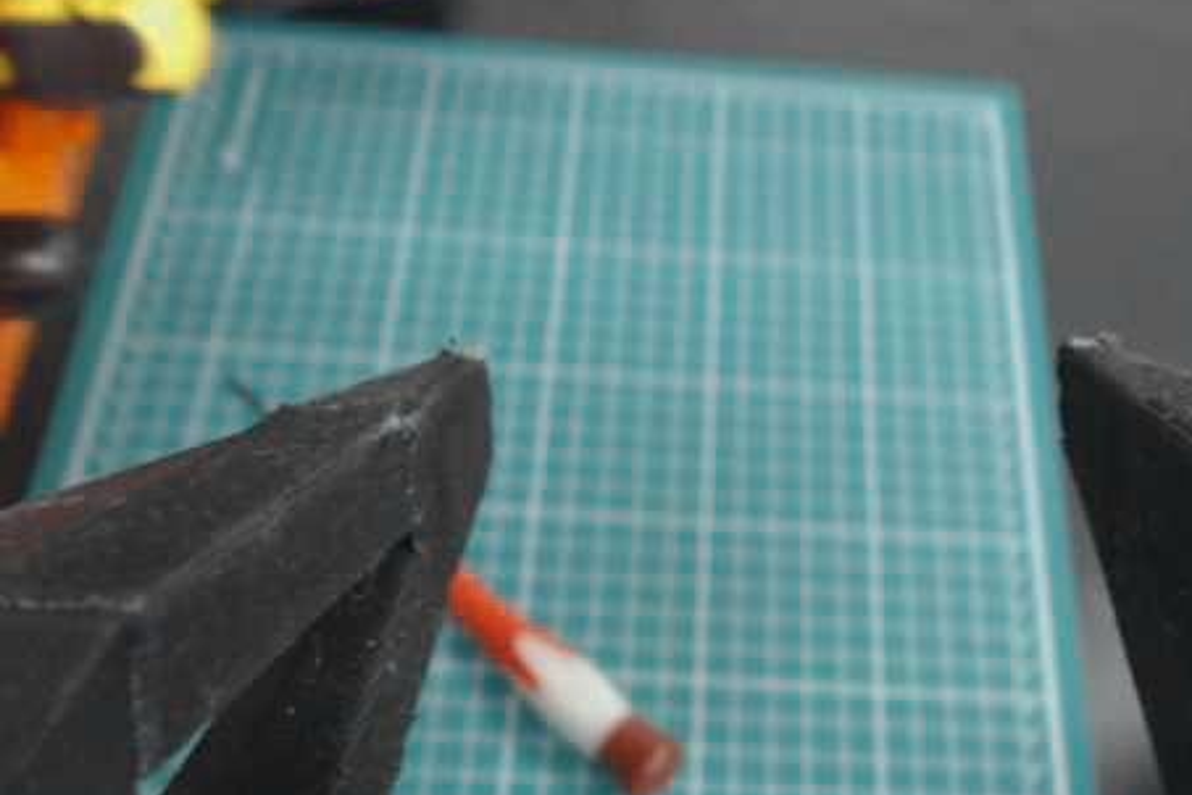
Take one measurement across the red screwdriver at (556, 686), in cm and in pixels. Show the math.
True size ≈ 1.8 cm
Endpoints: (534, 710), (583, 659)
Size in pixels = √((583 − 534)² + (710 − 659)²) = 71 px
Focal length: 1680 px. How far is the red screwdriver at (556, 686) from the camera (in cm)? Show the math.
Distance from the camera = focal length × true size / size in pixels = 1680 × 1.8 / 71 = 42.6 cm
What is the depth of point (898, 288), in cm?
56.1
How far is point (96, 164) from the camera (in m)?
0.545
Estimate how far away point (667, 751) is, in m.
0.431
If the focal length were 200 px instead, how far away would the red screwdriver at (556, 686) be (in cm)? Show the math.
Distance from the camera = focal length × true size / size in pixels = 200 × 1.8 / 71 = 5.1 cm
